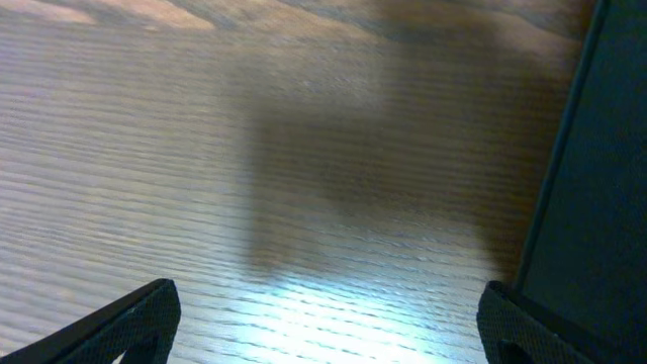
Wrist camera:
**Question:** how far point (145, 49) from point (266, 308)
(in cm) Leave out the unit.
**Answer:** 13.2

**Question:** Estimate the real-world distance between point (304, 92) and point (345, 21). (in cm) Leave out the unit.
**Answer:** 3.5

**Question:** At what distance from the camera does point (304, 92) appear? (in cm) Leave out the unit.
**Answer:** 14.4

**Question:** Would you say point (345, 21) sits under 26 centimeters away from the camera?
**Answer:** Yes.

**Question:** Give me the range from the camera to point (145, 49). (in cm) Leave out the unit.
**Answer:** 15.1

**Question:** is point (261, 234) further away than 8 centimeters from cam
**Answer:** Yes.

